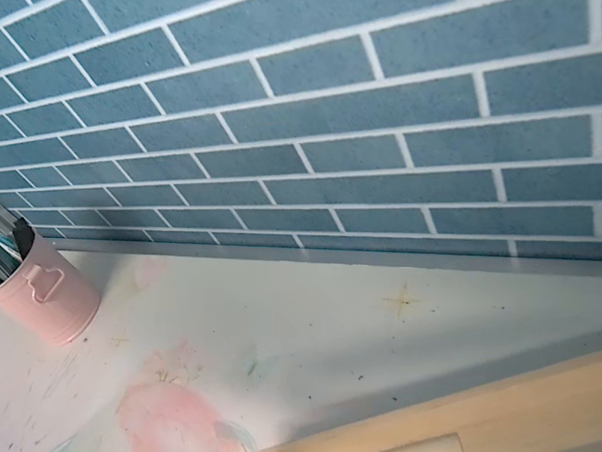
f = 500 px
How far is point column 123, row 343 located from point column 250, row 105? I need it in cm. 30.9 cm
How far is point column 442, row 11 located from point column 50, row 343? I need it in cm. 56.1 cm
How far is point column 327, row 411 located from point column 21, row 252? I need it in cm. 38.4 cm
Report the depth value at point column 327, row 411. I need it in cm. 42.0 cm
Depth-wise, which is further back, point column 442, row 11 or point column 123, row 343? point column 123, row 343
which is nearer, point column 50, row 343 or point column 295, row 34 point column 295, row 34
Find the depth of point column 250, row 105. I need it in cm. 42.8 cm
